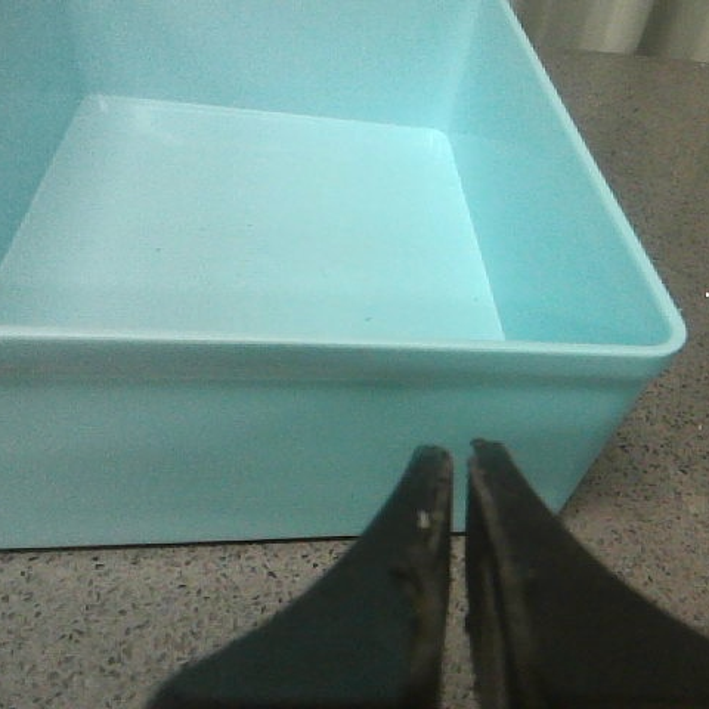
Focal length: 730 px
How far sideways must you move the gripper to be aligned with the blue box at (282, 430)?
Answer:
0.046 meters to the left
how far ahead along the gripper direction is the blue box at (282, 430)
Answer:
approx. 0.078 meters
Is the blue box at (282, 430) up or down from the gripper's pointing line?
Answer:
down
